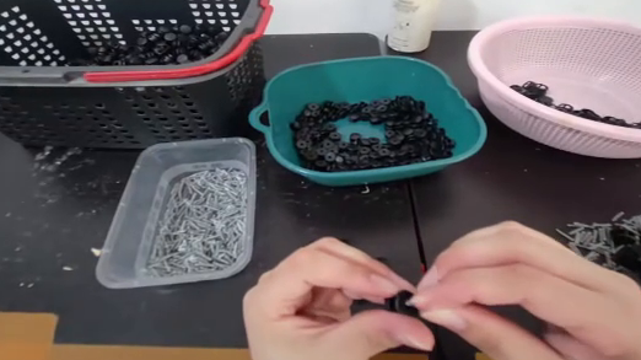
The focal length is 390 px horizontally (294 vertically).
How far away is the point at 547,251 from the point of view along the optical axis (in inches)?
7.09

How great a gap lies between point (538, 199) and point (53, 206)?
54.6cm

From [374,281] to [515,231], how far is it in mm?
68

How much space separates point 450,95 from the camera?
0.417 m

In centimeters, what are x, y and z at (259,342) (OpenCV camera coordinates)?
(-2.8, 9.3, 21.7)

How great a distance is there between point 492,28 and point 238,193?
0.411 metres

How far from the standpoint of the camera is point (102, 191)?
1.512 ft

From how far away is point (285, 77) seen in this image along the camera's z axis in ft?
1.503

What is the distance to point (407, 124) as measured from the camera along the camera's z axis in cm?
45.3

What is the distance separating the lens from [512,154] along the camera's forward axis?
0.468m

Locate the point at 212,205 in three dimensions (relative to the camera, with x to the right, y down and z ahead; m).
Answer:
(-0.109, 0.030, 0.424)

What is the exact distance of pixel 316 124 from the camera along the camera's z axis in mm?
483

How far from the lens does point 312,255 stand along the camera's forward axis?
0.648 feet

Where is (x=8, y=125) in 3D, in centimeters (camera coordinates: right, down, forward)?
(-35.6, -8.4, 44.3)

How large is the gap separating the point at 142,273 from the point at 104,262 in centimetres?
4.0

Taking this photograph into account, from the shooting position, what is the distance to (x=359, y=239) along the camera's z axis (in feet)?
1.307

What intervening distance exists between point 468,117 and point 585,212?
0.235m
